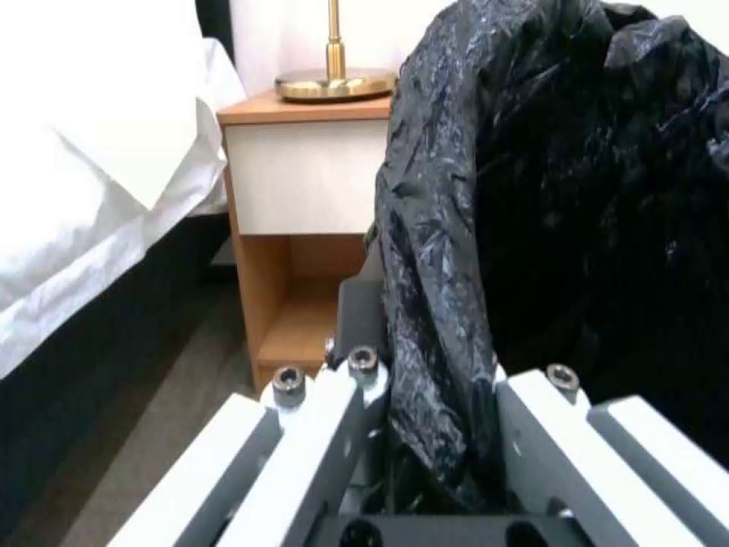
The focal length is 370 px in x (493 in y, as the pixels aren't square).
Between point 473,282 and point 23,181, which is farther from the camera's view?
point 23,181

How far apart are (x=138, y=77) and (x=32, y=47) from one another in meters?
0.085

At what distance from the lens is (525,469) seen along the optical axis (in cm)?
8.2

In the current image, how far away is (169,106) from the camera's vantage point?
42.0 centimetres

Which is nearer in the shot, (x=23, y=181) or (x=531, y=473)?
(x=531, y=473)

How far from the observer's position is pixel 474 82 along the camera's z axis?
0.115 m

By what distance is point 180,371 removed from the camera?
0.863 meters

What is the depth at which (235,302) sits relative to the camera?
1073 mm

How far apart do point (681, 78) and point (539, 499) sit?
15.6 cm

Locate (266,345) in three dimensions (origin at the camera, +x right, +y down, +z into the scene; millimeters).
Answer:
(-210, 118, 805)

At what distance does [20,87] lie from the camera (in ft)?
1.083

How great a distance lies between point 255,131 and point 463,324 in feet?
1.933

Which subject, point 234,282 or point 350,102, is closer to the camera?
point 350,102

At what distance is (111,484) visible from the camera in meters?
0.648

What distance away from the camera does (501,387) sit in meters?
0.088

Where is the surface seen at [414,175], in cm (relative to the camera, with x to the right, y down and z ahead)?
(1.5, -2.1, 10.7)

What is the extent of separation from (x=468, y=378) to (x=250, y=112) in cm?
59.0

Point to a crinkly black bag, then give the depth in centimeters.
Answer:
(577, 191), 17.5 centimeters
